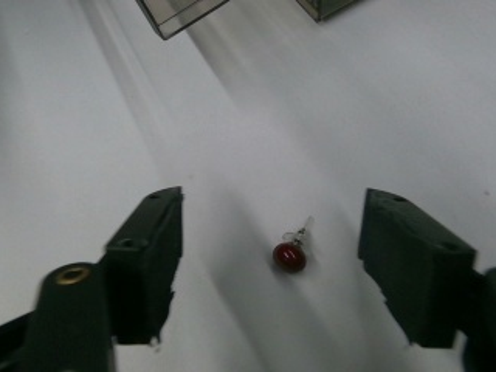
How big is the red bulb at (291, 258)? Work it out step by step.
Actual size ≈ 1.1 cm
Opposite edges: (278, 245), (301, 268)
Size in pixels = √((301 - 278)² + (268 - 245)²) = 33 px
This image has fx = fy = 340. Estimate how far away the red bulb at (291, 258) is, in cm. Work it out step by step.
Depth = focal length · actual size / size in pixels = 340 · 1.1 / 33 = 11.3 cm
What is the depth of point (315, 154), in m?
0.13
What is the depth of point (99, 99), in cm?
15.9
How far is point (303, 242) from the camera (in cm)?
11.8
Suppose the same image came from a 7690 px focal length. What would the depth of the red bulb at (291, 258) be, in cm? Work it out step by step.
Depth = focal length · actual size / size in pixels = 7690 · 1.1 / 33 = 256.3 cm
